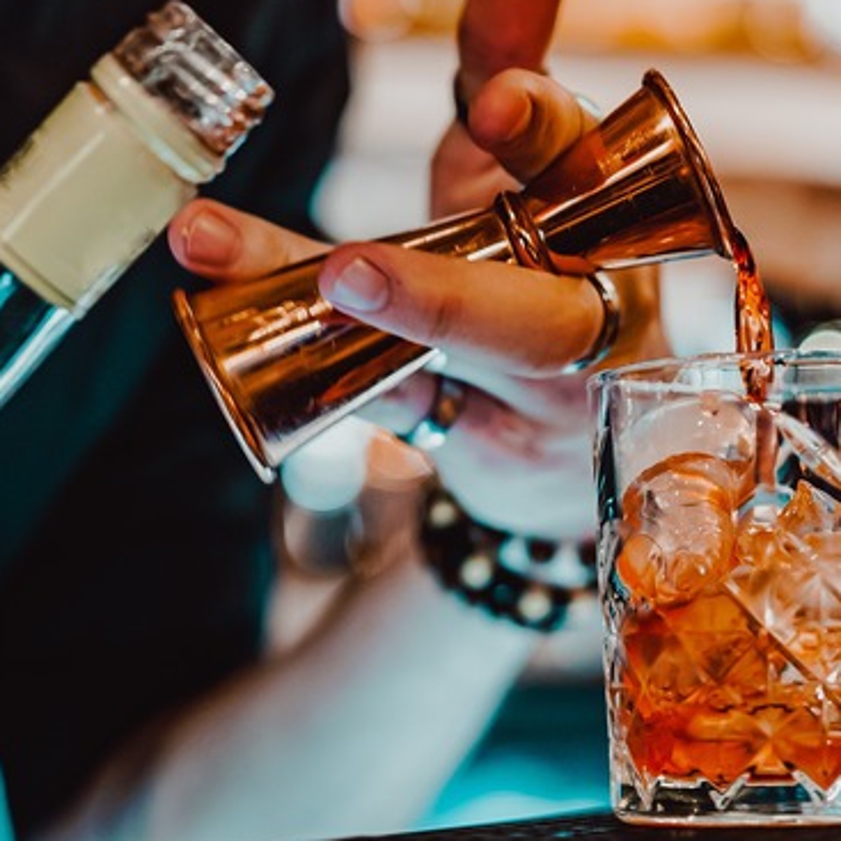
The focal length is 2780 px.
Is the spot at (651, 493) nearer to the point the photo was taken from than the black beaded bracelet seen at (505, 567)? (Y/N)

Y.

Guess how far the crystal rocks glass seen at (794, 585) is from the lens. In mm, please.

From where the picture was taken, the crystal rocks glass seen at (794, 585) is about 546 mm away.

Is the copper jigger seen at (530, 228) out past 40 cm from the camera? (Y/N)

Y.

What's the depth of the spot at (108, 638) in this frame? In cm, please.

Seen from the camera, the spot at (108, 638) lies at a depth of 89 cm.

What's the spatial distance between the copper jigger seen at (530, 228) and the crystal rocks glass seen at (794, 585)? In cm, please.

A straight line from the copper jigger seen at (530, 228) to the crystal rocks glass seen at (794, 585) would be 10 cm long.

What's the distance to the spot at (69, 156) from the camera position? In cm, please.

Looking through the camera, the spot at (69, 156) is about 52 cm away.

